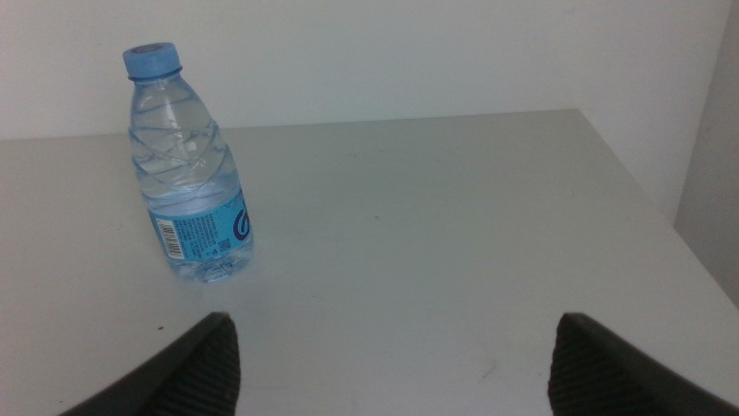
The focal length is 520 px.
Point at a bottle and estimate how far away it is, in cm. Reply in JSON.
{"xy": [183, 160], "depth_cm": 33.7}
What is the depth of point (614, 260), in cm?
37.4
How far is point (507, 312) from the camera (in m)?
0.335
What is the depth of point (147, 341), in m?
0.338
